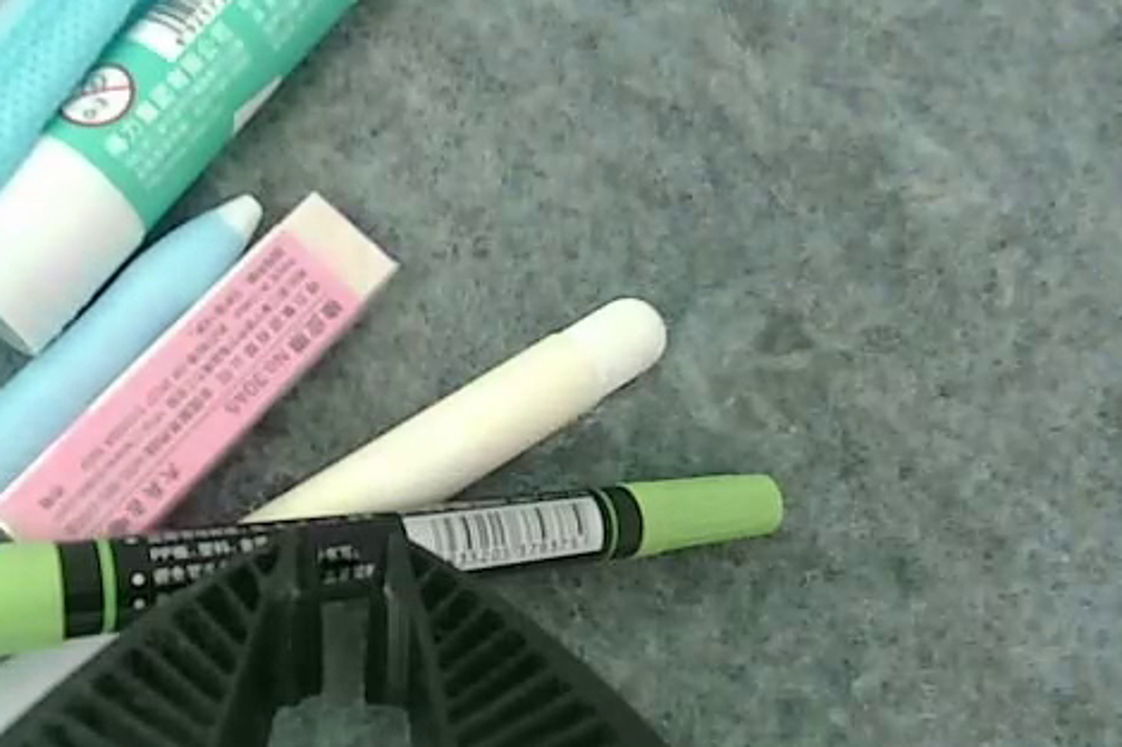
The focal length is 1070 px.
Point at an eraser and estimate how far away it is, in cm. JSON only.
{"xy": [199, 399], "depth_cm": 13.8}
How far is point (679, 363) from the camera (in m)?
0.167
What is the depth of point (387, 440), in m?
0.147
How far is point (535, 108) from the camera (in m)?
0.171
